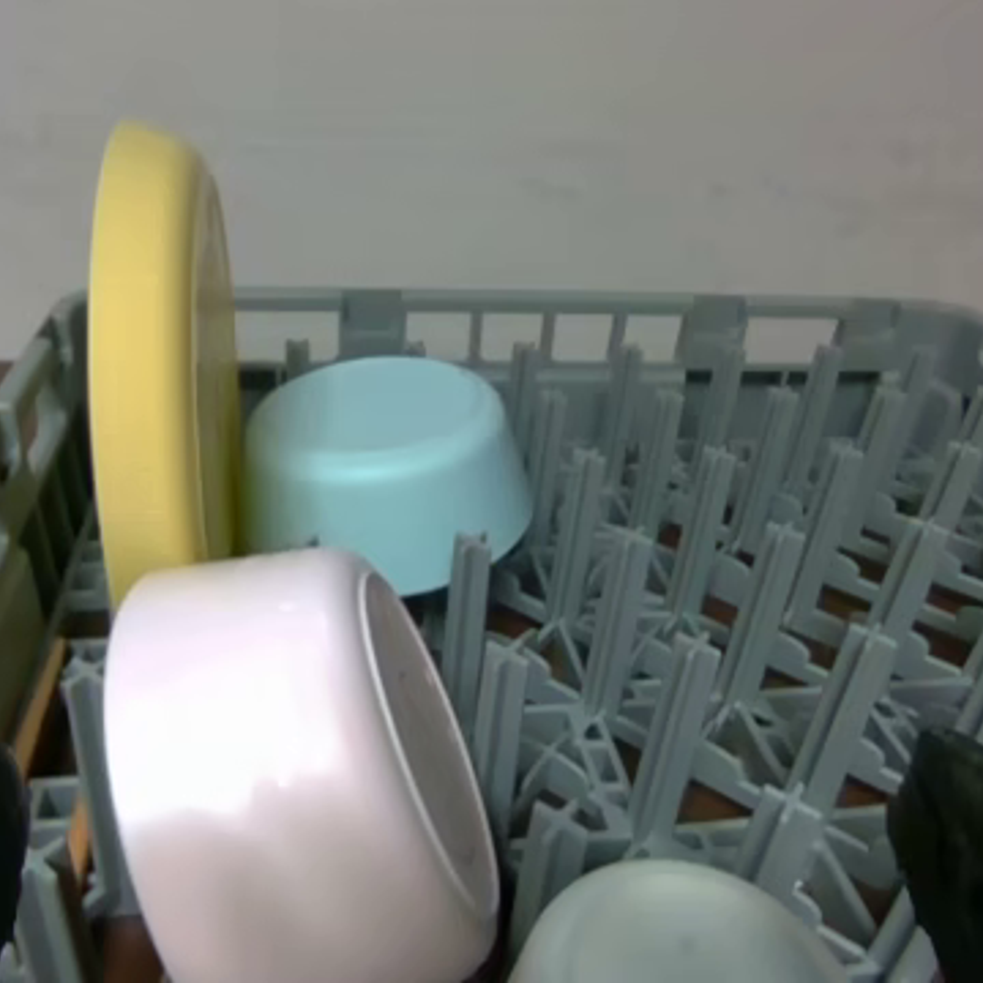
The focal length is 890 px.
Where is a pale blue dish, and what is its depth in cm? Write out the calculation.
Location: (383, 454)
Opposite edges: (247, 476), (525, 476)
Size in pixels = 525 - 247 = 278 px
Actual size ≈ 10.1 cm
Distance = focal length * actual size / size in pixels = 890 * 10.1 / 278 = 32.3 cm
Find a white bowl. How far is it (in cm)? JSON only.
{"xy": [298, 806], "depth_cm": 15.5}
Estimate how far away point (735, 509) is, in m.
0.433
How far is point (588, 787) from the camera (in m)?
0.290
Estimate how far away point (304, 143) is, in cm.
54.5
